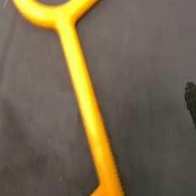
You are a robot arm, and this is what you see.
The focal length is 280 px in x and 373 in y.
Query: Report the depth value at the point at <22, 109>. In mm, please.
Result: I'd say 170 millimeters.
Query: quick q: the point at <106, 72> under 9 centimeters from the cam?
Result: No.
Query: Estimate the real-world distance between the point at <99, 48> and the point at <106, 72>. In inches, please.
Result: I get 0.5 inches.
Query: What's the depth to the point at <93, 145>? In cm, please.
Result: The point at <93, 145> sits about 16.2 centimeters away.
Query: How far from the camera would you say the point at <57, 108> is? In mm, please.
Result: That's 172 millimeters.
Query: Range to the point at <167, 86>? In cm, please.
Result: I'd estimate 18.5 centimeters.
